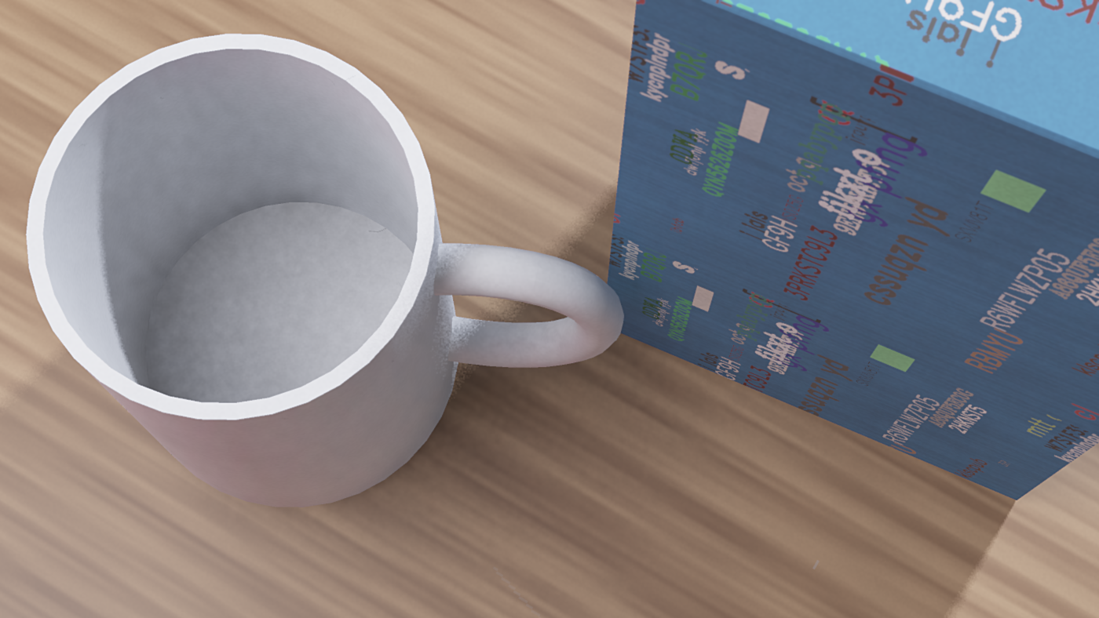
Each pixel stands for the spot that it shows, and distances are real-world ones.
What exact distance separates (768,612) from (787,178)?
14.3cm

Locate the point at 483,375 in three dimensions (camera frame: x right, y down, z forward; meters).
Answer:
(-0.015, 0.015, 0.419)

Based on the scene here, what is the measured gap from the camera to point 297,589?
1.331 ft

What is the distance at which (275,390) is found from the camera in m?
0.414

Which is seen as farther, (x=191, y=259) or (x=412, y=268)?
(x=191, y=259)

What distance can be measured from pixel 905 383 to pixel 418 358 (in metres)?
0.098

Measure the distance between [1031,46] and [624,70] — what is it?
20.2 cm

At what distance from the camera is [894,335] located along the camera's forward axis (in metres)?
0.342

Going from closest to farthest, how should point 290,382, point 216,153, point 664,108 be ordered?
point 664,108 → point 216,153 → point 290,382

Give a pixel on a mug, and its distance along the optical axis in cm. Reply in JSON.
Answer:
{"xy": [276, 270], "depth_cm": 42.2}

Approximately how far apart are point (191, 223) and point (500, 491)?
9.3 cm

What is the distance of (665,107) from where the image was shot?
0.287 m

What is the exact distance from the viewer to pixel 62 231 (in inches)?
13.62

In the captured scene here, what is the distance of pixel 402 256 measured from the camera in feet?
1.389

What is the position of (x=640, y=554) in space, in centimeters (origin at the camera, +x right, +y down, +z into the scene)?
(2.1, 5.5, 40.8)

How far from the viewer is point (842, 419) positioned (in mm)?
410

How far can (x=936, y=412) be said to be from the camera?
14.76 inches

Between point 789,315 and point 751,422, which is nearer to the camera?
point 789,315
